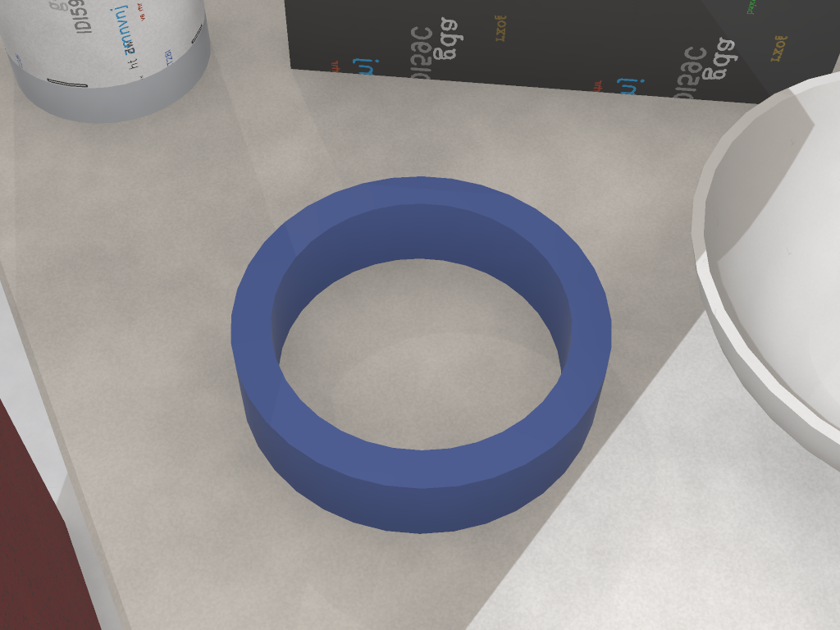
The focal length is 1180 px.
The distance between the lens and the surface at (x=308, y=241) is 310mm.
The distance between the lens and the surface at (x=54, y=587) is 907mm.
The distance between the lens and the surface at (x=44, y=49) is 345mm.
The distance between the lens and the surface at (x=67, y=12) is 332mm.
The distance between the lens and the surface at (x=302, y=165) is 359mm.
